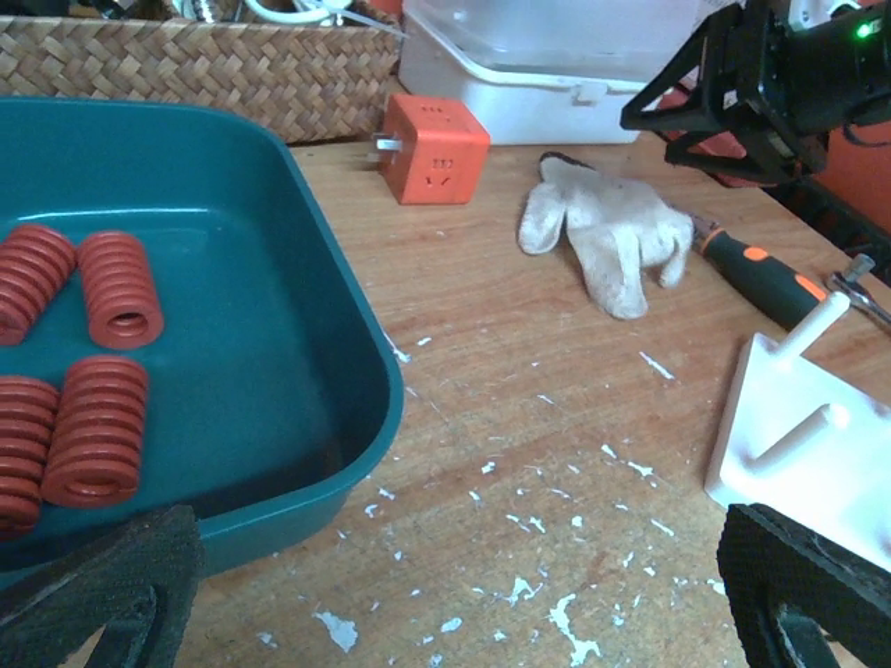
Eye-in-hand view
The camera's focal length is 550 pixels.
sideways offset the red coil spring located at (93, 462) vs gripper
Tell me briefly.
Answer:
12.6cm to the left or so.
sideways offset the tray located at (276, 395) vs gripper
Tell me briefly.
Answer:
8.7cm to the left or so.
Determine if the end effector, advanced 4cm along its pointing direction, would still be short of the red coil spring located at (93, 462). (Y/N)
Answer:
Y.
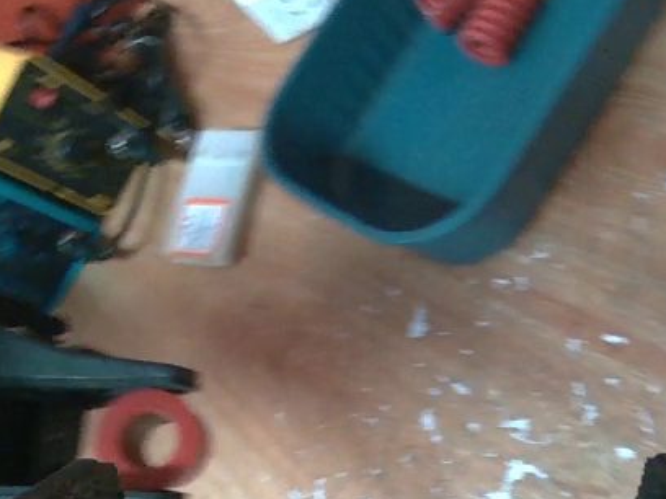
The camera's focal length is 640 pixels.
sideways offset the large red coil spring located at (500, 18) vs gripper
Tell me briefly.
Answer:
6.3cm to the right or so.
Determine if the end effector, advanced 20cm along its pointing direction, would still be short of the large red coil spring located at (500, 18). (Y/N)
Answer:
Y.
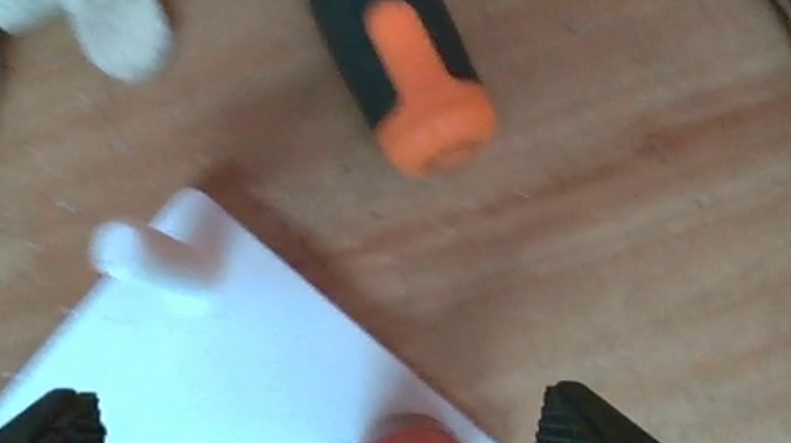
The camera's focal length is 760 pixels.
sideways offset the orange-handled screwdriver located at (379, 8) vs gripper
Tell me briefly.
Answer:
1.5cm to the right or so.
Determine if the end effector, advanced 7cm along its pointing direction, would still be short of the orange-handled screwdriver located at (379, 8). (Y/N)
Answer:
Y.
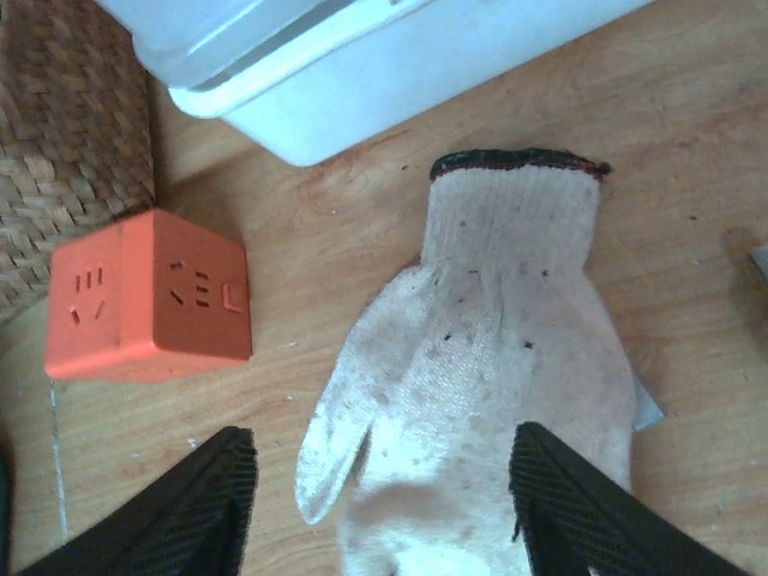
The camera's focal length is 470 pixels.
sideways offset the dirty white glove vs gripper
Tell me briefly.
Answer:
3.6cm to the right or so.
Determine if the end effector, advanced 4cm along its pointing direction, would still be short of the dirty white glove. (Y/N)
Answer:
Y.
